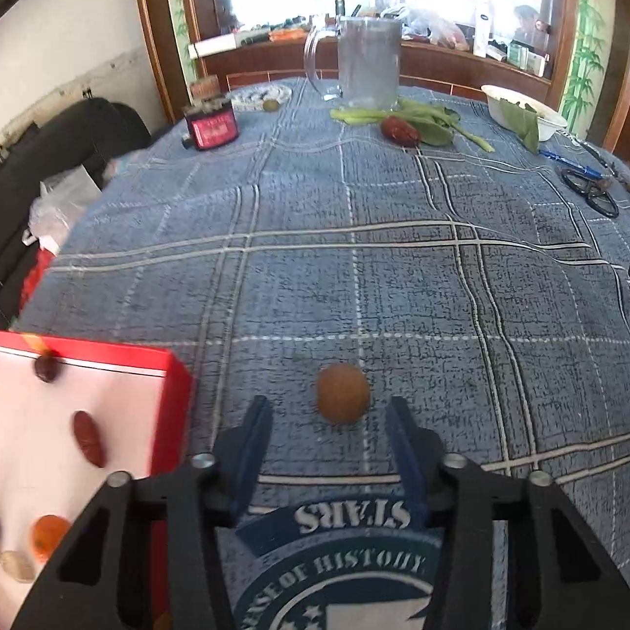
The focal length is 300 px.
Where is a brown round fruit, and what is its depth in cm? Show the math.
Position in the image: (341, 383)
Edges: (343, 363), (343, 424)
Span in the image = 424 − 363 = 61 px
True span ≈ 2.6 cm
Depth = focal length × true span / span in the image = 300 × 2.6 / 61 = 12.8 cm
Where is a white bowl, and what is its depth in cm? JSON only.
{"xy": [502, 94], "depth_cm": 34.1}
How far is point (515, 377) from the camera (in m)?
0.138
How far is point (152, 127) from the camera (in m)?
1.015
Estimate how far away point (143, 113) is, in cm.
94.6
